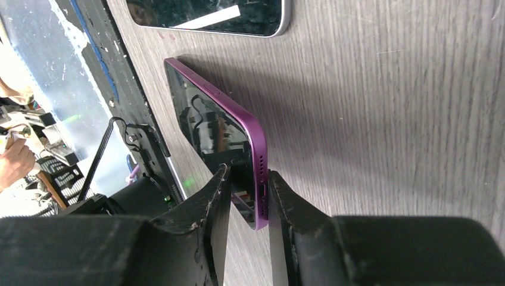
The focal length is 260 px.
Is it a move to the right to line the TCP up with the purple phone? Write 1 for yes and 0 for no.
0
What's the camera depth reading for the purple phone?
I'd estimate 0.143 m.
